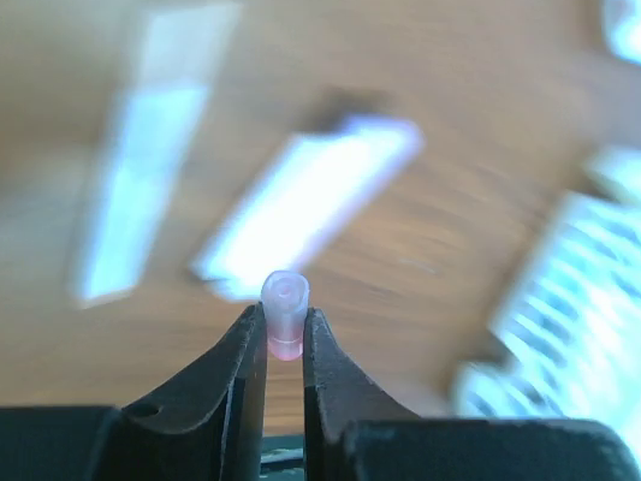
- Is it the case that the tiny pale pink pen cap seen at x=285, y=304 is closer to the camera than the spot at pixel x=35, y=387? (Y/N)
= Y
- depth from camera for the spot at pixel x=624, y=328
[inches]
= 16.9
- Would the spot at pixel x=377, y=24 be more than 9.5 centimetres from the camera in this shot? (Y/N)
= Y
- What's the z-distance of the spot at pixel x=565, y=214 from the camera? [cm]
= 48.2
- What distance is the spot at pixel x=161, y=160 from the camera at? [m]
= 0.188
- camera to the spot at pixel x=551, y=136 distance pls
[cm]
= 38.9
